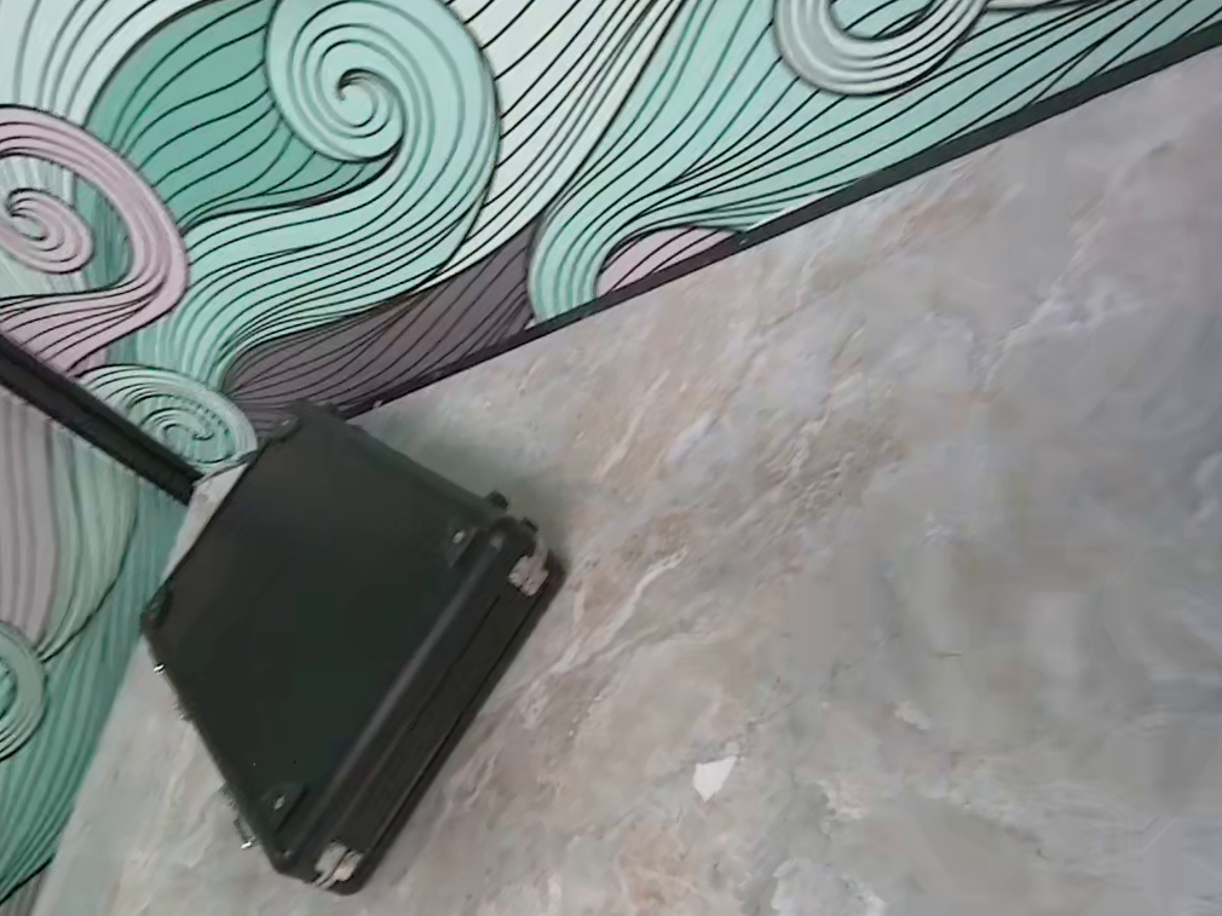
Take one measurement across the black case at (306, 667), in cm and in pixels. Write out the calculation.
Physical size ≈ 20.5 cm
Endpoints: (228, 788), (432, 474)
Apparent size = √((432 − 228)² + (788 − 474)²) = 374 px
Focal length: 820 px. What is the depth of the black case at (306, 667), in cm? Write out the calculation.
Distance from the camera = focal length × physical size ÷ apparent size = 820 × 20.5 ÷ 374 = 44.9 cm
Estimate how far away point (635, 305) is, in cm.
54.6
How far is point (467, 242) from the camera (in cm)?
59.6
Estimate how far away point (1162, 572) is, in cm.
29.3
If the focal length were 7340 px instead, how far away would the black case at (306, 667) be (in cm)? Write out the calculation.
Distance from the camera = focal length × physical size ÷ apparent size = 7340 × 20.5 ÷ 374 = 402.3 cm
